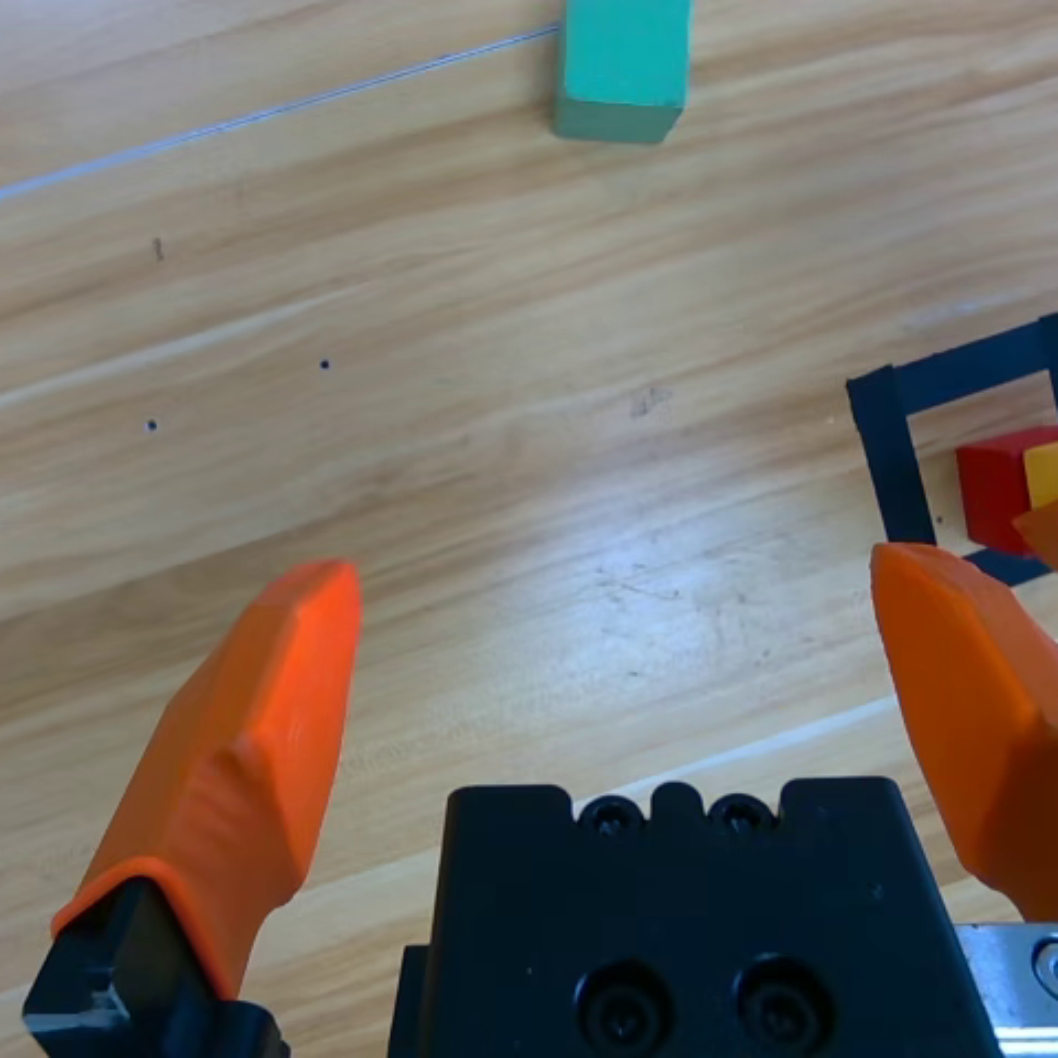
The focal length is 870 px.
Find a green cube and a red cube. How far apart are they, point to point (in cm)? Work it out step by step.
Green cube: at (627, 67), depth ≈ 27.7 cm
Red cube: at (1008, 492), depth ≈ 31.8 cm
Difference across the image ≈ 19.7 cm
Depth difference = 31.8 - 27.7 = 4.1 cm
Straight-line distance = sqrt(difference across the image^2 + depth difference^2) = sqrt(19.7^2 + 4.1^2) = 20.1 cm
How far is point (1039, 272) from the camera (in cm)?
34.0
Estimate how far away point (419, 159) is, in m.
0.313
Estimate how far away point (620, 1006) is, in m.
0.062
